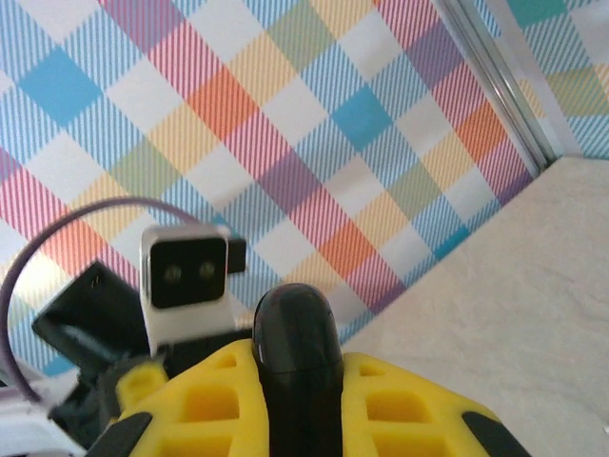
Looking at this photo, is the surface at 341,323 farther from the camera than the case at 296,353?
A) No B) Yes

B

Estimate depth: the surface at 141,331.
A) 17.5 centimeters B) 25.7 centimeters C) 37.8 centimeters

B

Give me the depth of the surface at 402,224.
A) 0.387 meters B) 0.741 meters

B

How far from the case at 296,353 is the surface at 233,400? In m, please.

0.015 meters

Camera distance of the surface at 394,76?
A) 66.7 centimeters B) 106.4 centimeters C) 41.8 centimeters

A

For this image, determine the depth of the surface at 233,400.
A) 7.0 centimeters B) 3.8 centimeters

A

